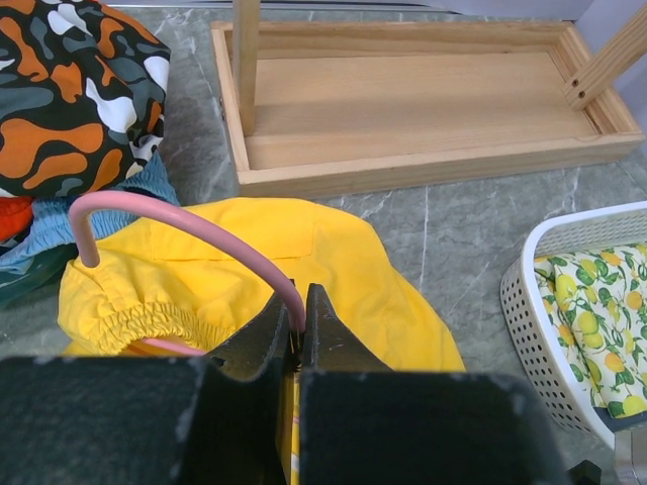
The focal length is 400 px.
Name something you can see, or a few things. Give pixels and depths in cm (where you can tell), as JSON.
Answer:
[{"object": "shorts", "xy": [344, 263], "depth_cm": 34.1}, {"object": "pink hook", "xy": [183, 227]}]

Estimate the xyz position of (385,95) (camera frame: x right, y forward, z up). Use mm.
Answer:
(89, 550, 209)

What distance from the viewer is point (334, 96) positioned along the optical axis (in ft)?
1.744

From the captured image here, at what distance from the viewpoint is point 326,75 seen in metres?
0.544

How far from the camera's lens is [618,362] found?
1.314 ft

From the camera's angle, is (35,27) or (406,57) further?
(406,57)

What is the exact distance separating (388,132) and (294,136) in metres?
0.127

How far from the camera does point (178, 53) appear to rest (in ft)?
1.711

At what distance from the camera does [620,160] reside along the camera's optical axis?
0.594m

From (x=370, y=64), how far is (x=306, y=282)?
1.263 ft

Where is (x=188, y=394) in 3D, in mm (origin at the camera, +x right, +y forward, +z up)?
(-12, 35, -13)

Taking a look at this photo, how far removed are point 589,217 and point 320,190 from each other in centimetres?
29.2

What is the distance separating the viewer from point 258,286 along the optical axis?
1.032 ft

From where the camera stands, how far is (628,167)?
593mm

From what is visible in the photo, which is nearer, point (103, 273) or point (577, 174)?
point (103, 273)

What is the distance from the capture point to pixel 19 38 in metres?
0.310

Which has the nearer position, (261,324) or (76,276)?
(261,324)

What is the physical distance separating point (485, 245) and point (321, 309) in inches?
16.76
